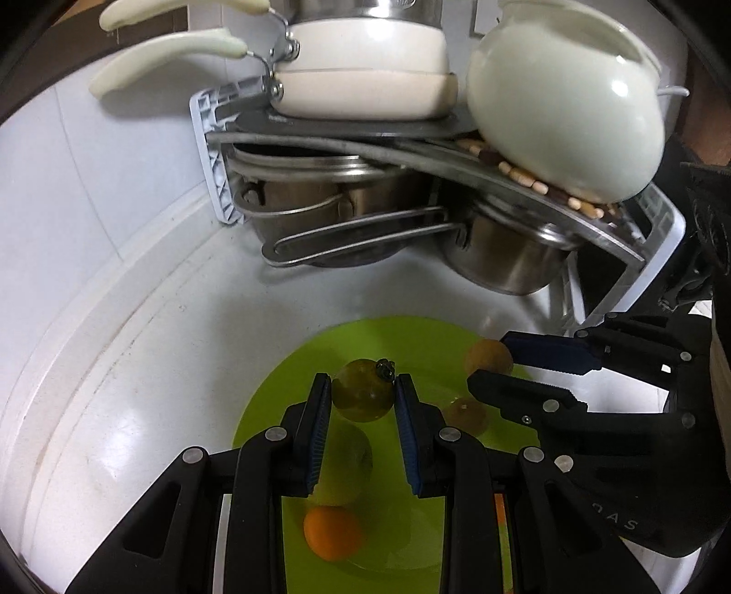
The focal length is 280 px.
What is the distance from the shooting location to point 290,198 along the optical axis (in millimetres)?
196

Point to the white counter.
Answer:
(114, 366)

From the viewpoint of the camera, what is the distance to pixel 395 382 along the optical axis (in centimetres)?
11.7

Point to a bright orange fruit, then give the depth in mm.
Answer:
(332, 533), 110 mm

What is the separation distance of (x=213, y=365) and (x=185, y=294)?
0.09 metres

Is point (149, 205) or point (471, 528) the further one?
point (149, 205)

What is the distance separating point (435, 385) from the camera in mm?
192

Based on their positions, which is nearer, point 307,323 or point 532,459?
point 532,459

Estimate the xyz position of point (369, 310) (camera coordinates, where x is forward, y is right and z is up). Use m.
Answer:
(0.240, 0.006, 0.000)

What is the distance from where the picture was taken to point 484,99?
4.88 inches

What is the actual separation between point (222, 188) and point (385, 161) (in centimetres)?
18.8

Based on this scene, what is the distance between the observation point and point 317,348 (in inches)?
7.57

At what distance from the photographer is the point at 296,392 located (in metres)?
0.18

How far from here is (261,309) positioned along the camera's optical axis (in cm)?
23.5

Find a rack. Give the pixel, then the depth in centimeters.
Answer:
(215, 160), 22.2 centimeters

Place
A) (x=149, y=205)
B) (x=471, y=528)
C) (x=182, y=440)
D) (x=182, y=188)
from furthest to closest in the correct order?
(x=182, y=188)
(x=149, y=205)
(x=182, y=440)
(x=471, y=528)

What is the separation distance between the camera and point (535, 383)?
10.1 centimetres

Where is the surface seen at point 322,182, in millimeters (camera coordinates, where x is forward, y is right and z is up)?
(182, -28, 89)

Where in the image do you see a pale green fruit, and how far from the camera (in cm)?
[350, 450], 12.7 cm

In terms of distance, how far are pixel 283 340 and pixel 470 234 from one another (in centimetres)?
18.4

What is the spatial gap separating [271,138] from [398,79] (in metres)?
0.10

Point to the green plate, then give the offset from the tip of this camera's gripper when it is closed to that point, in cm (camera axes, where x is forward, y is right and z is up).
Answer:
(411, 341), offset (7.2, 3.6, 1.2)

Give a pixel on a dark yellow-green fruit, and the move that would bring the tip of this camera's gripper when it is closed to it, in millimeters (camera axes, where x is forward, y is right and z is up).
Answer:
(362, 389), offset (-20, 0, 3)
